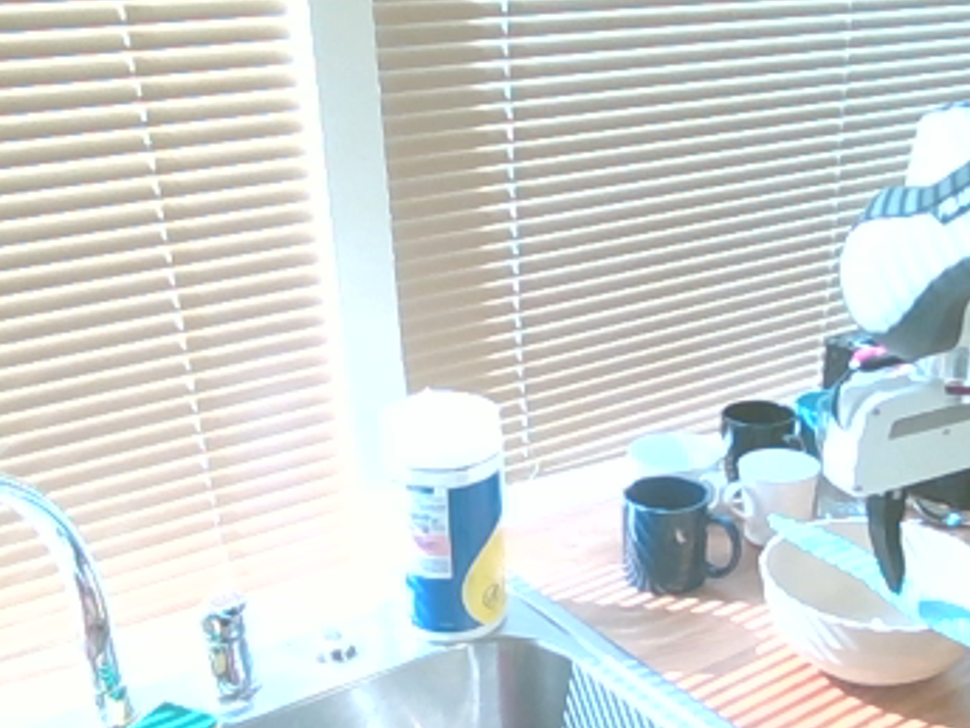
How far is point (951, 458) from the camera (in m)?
0.789
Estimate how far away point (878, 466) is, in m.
0.770
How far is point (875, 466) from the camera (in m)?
0.770
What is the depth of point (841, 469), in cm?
76.8
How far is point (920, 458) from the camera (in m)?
0.780
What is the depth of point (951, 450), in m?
0.786
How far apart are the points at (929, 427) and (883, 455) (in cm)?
3.9
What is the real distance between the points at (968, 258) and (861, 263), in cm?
7.7
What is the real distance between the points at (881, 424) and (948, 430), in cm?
5.9
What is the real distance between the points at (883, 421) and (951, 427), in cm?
5.9
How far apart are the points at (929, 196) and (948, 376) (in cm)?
19.4
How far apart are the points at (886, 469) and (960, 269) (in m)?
0.230
